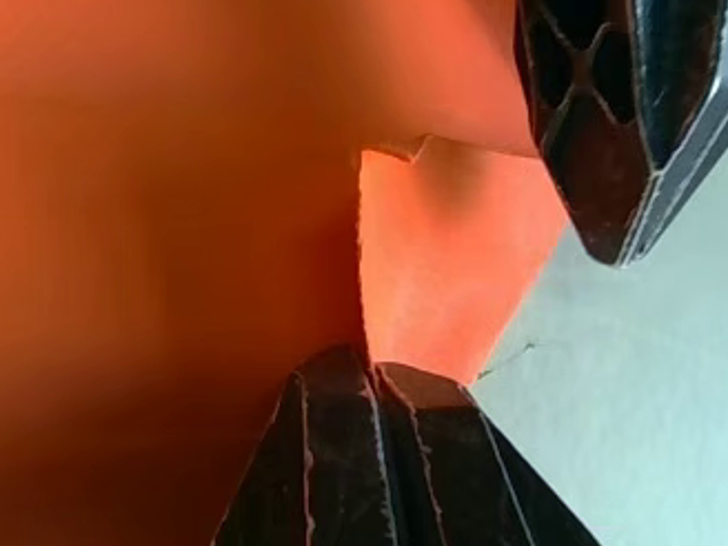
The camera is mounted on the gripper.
**Question:** does the camera sit more than 1 inch from the spot at pixel [409, 513]
**Answer:** yes

**Question:** please estimate depth for the spot at pixel [65, 174]
(Unit: inches) Round it. Write numbers in words.
**Answer:** four inches

**Question:** What's the camera's distance to the spot at pixel [54, 473] in inches? Round it. Write numbers in words.
**Answer:** three inches

**Question:** Straight-line distance, the spot at pixel [65, 174] to the spot at pixel [409, 513] in inches? Round it. Write numbers in words.
**Answer:** two inches

